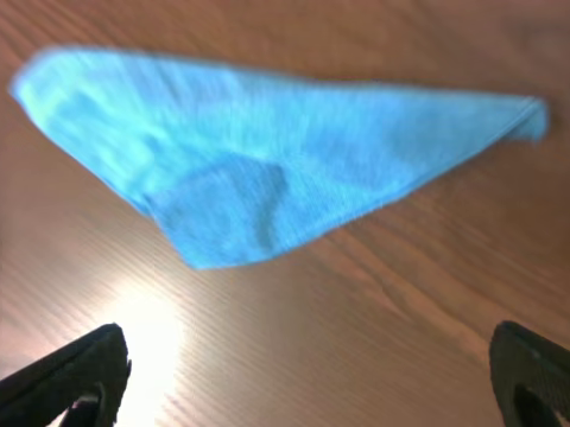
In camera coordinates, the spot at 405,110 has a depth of 30.4cm.
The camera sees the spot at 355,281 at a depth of 30.1cm.
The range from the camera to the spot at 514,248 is 28.9cm.
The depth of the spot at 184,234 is 31.6cm.
